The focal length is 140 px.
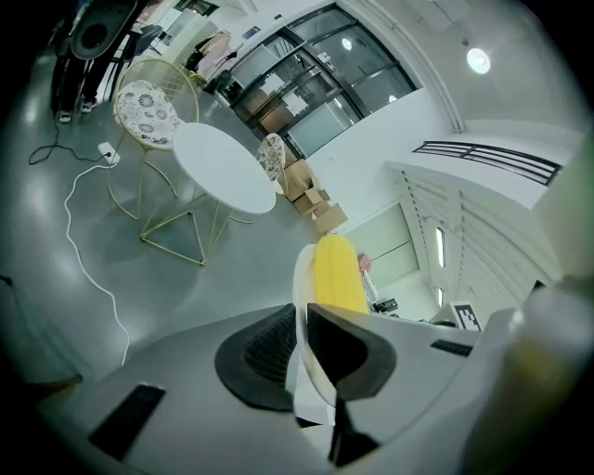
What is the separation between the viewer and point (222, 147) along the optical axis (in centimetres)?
50.2

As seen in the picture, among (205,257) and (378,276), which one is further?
(378,276)

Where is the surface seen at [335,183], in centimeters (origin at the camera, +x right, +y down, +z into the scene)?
(98.4, -143.1, 354.2)

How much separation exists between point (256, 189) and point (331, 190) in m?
3.432

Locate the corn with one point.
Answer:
(335, 274)

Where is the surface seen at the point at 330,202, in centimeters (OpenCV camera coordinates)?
(90.8, -96.0, 383.1)

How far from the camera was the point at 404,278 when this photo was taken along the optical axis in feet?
16.156

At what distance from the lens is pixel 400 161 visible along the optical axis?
254.3 cm

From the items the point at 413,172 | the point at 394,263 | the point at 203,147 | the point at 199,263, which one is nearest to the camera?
the point at 203,147

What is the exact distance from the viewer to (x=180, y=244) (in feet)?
2.458

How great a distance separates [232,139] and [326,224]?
3521 mm

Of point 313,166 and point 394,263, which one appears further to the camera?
point 394,263

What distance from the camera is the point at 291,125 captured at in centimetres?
312.0

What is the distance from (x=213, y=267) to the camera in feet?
2.931

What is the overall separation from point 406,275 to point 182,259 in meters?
6.905

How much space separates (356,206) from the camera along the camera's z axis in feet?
12.525

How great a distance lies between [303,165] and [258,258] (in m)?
2.309

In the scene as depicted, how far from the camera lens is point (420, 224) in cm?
364.6
